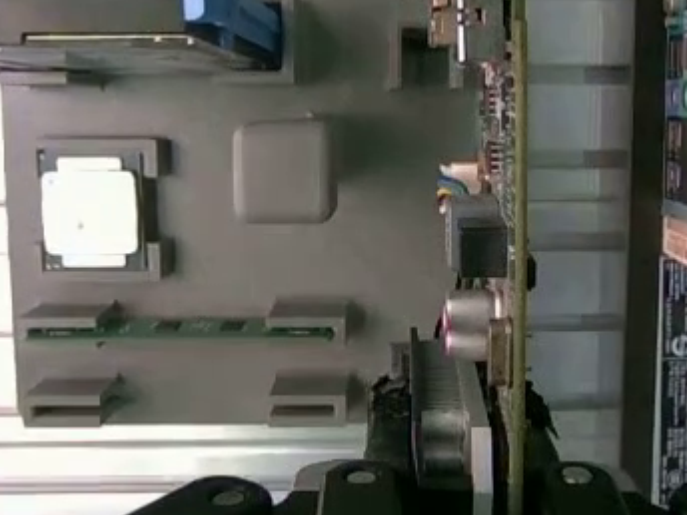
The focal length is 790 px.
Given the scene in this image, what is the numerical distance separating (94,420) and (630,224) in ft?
0.844

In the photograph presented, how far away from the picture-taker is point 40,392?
0.374m

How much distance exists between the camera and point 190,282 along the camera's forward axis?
37.9cm

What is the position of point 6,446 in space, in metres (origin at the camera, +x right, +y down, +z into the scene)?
(-0.164, 0.091, 0.410)

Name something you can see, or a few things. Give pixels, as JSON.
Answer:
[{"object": "gpu", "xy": [510, 194]}]

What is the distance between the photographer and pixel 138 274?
1.207ft

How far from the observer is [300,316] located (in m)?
0.358

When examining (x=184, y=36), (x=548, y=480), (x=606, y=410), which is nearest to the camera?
(x=548, y=480)

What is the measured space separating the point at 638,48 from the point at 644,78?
14 millimetres

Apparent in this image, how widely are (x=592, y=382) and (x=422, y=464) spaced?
0.284m

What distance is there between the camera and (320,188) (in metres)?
0.227

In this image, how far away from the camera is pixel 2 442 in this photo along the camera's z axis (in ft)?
1.347

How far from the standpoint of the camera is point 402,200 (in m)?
0.366

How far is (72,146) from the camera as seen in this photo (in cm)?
36.0

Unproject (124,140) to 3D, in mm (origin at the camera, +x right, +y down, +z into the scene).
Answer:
(-97, -53, 358)

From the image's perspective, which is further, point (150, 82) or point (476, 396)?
point (150, 82)

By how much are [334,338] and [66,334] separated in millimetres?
118

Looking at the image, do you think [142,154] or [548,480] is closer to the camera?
[548,480]
